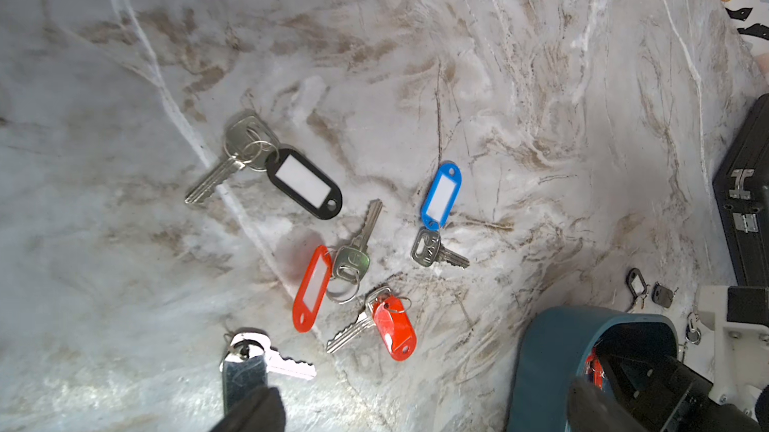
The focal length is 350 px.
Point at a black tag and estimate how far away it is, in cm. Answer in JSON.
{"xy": [296, 175], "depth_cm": 19.5}
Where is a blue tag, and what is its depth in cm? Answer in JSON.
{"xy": [444, 192], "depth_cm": 24.9}
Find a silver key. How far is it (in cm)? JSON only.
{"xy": [430, 252], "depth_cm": 25.0}
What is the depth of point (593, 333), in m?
0.257
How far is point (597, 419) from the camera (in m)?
0.079
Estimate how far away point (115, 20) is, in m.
0.155
